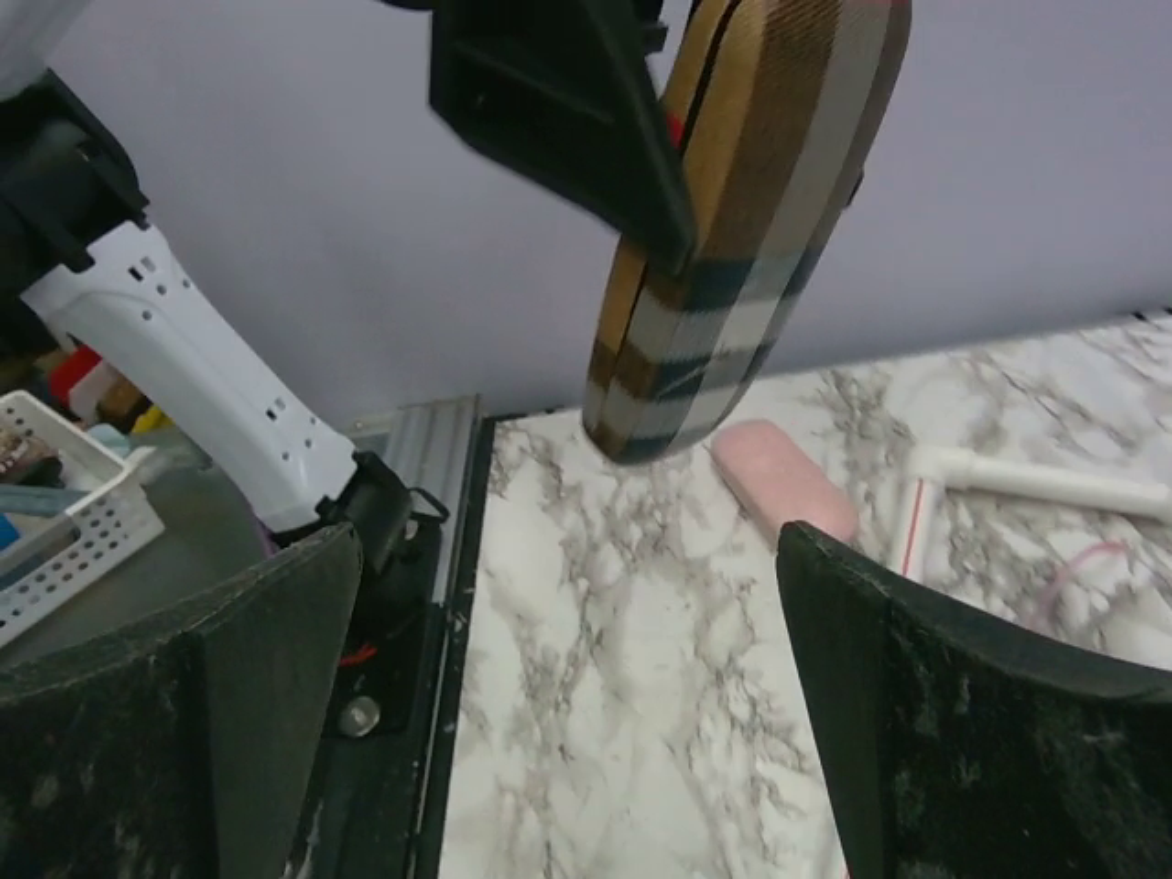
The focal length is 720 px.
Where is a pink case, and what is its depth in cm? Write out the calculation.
Location: (775, 480)
Opposite edges: (751, 517), (812, 460)
Size in pixels = √((812 − 751)² + (517 − 460)²) = 83 px
True size ≈ 6.7 cm
Distance = focal length × true size / size in pixels = 720 × 6.7 / 83 = 58.1 cm
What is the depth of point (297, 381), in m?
0.777
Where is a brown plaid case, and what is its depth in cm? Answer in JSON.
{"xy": [779, 86], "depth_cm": 15.2}
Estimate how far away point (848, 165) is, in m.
0.175
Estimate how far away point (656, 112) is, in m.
0.164
